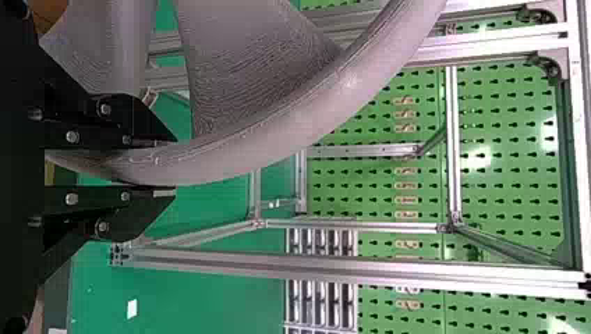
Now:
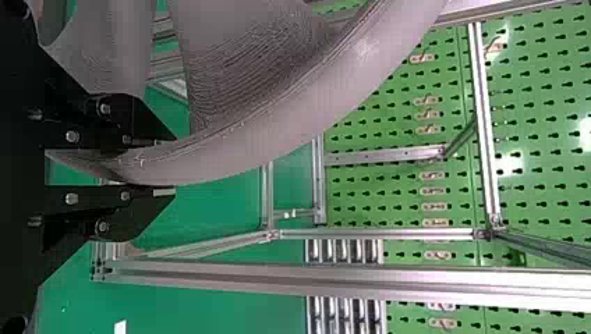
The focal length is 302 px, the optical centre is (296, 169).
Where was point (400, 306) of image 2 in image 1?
[371, 290]
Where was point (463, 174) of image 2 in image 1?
[434, 171]
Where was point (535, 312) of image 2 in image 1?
[487, 295]
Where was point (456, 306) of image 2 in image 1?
[420, 290]
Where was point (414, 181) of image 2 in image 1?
[389, 176]
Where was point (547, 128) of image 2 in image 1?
[509, 133]
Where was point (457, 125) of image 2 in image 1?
[431, 126]
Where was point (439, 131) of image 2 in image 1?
[415, 130]
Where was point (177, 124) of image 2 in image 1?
[176, 123]
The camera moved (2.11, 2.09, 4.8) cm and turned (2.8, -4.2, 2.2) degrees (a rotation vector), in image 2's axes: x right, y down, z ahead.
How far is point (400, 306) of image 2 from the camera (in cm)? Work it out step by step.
Same point in image 1: (371, 290)
Lens distortion: small
Corrected for the turn = (371, 290) rotated by (-2.8, 4.2, -2.2) degrees = (402, 307)
Disparity in x = 402 - 400 = 2 px, too small to triangulate
Depth ~ 96.4 cm
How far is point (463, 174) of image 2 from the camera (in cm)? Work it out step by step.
Same point in image 1: (434, 171)
Lens distortion: small
Corrected for the turn = (434, 171) rotated by (-2.8, 4.2, -2.2) degrees = (462, 180)
Disparity in y = 180 - 174 = 6 px, too small to triangulate
Depth ~ 94.1 cm
